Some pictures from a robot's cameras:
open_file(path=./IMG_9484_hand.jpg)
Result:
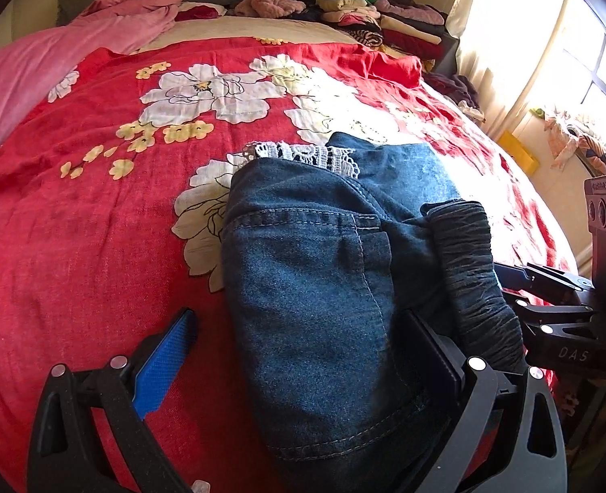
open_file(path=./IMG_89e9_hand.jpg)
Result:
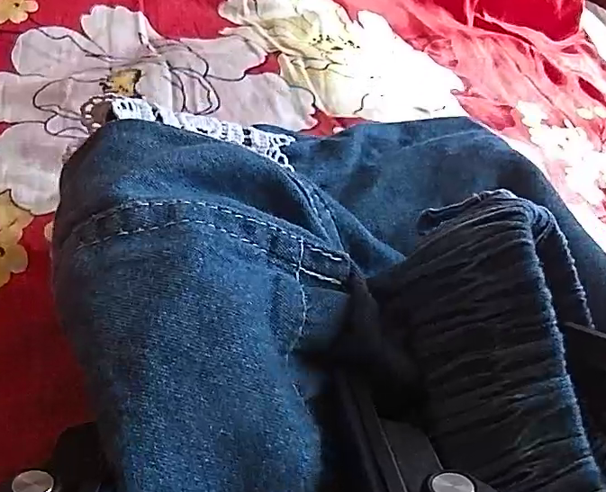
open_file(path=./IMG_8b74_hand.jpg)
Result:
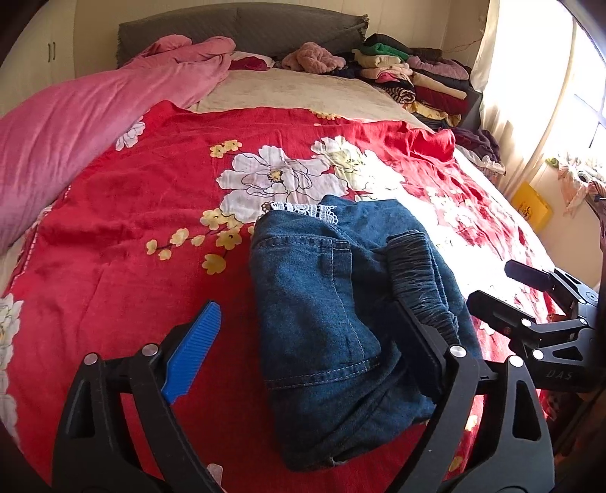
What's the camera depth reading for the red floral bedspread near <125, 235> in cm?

20.4 cm

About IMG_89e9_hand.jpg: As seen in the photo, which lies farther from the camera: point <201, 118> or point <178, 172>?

point <201, 118>

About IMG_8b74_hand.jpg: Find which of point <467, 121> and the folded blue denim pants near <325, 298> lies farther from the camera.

point <467, 121>

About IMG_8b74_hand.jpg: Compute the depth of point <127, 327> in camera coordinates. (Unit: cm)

14.5 cm

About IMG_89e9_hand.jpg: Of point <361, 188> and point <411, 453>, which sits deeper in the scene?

point <361, 188>

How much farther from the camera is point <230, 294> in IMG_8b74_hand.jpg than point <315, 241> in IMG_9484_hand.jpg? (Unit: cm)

8.5 cm

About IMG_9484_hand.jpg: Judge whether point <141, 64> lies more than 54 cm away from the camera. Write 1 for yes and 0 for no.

0

